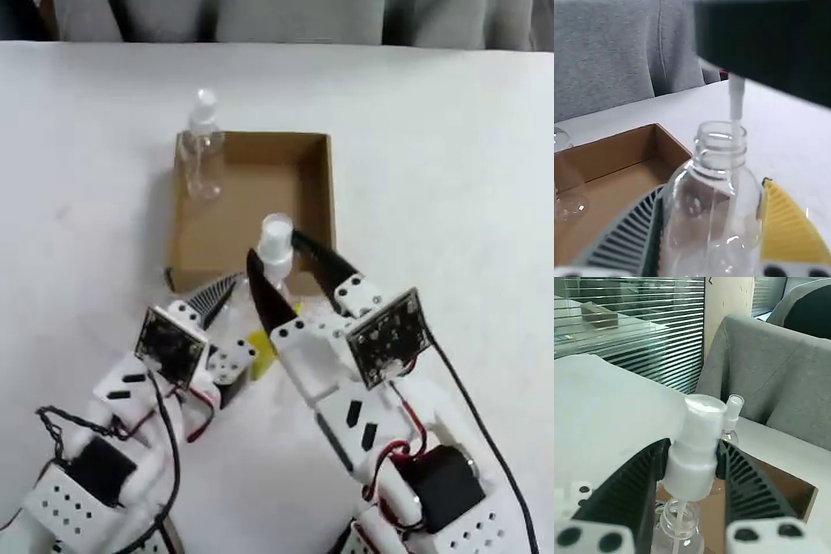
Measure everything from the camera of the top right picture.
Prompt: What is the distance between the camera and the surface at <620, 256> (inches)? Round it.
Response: 3 inches

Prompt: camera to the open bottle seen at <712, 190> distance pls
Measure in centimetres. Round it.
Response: 10 centimetres

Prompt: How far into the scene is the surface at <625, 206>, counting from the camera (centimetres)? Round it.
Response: 28 centimetres

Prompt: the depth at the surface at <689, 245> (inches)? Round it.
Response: 4 inches

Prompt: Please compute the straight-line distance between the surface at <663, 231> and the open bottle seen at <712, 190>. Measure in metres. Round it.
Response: 0.03 metres

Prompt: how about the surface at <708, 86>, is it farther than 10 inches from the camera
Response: yes

